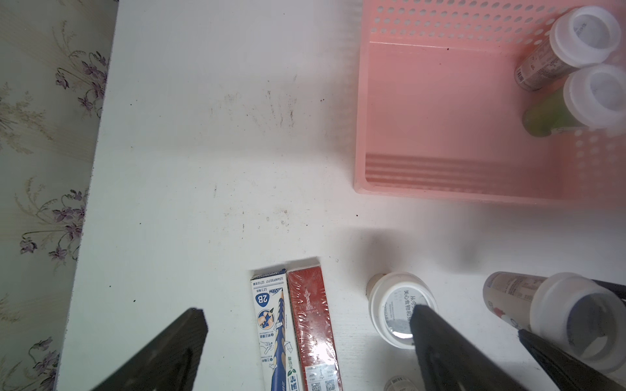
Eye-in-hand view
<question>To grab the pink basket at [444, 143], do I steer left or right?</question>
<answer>right</answer>
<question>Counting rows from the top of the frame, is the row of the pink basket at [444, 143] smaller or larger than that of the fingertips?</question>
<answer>smaller</answer>
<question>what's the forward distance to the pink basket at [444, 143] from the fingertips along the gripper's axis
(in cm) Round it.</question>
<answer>26</answer>
